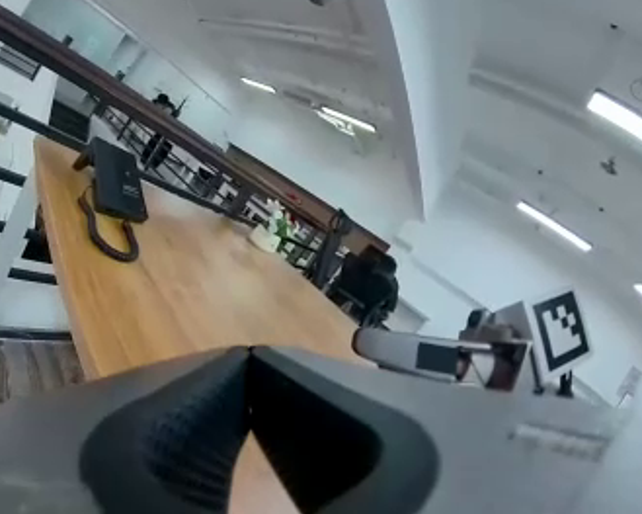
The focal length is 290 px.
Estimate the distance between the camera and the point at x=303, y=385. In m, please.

Maybe 0.09 m.

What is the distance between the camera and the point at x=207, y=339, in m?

That's 0.40 m.

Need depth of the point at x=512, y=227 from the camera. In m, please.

That's 4.70 m.

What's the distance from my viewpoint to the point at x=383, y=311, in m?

2.62 m or so.

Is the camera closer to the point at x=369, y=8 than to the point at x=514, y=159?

yep

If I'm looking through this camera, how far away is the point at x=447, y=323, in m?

The depth is 4.90 m.

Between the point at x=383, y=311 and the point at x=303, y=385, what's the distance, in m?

It's about 2.62 m.

